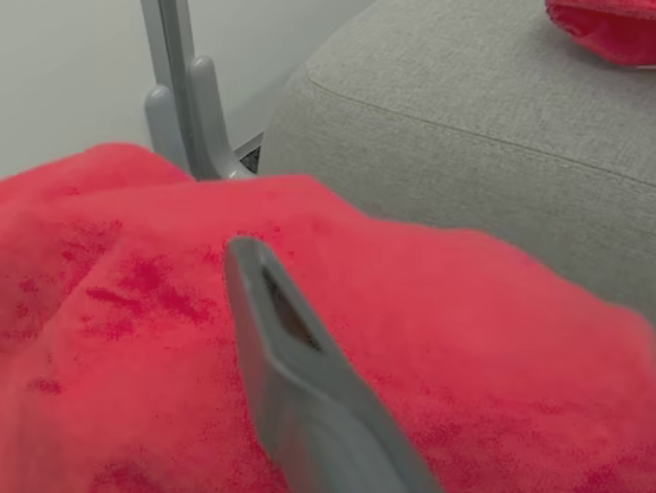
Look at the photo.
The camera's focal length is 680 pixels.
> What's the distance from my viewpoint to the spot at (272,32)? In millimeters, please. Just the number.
898
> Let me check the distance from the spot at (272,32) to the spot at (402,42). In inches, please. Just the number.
15.4
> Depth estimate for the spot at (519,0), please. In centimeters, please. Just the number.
55.6
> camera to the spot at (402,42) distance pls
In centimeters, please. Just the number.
54.8
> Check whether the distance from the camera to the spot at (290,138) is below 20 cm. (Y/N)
N
